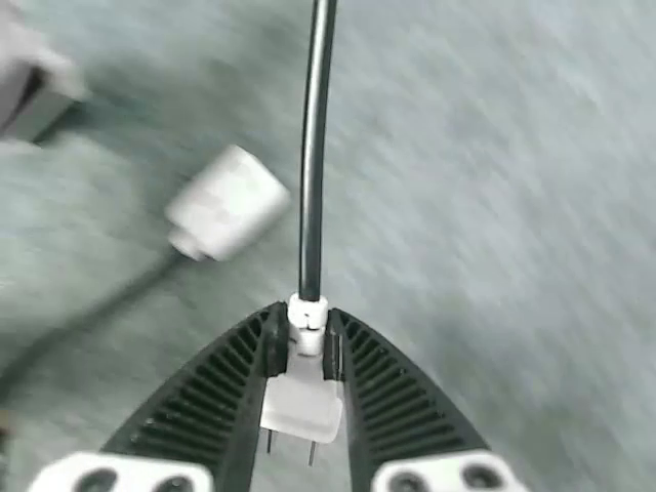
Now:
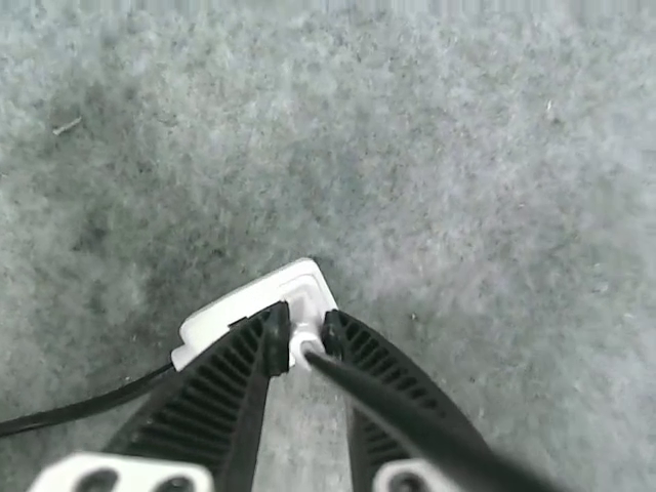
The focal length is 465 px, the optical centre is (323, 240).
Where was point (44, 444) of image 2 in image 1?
[97, 338]
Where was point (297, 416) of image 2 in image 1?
[274, 271]
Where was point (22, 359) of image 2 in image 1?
[70, 282]
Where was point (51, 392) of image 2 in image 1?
[95, 300]
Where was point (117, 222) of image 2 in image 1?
[117, 178]
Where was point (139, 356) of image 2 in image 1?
[152, 261]
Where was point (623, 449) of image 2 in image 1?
[528, 234]
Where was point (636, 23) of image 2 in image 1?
out of view
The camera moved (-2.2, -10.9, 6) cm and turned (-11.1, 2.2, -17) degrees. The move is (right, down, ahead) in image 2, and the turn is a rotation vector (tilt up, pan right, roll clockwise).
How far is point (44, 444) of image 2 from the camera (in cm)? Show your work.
Match in image 1: (97, 338)
Lens distortion: small
Without the rotation = (97, 338) rotated by (11.1, -2.2, 17) degrees = (71, 175)
Shift in y = 175 - 444 = -269 px
Pixels from centre = 175 - 240 = -65 px
Depth = (focal length * move down - pixels from centre * move ahead) / shift = (465 * (-10.9) - (-65) * 6) / (-269) = (-5068.5 - (-390)) / (-269) = -4678.5 / (-269) = 17.4 cm
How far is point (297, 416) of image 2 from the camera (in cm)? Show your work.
Match in image 1: (274, 271)
Lens distortion: small
Without the rotation = (274, 271) rotated by (11.1, -2.2, 17) degrees = (262, 163)
Shift in y = 163 - 416 = -253 px
Pixels from centre = 163 - 240 = -77 px
Depth = (focal length * move down - pixels from centre * move ahead) / shift = (465 * (-10.9) - (-77) * 6) / (-253) = (-5068.5 - (-462)) / (-253) = -4606.5 / (-253) = 18.2 cm
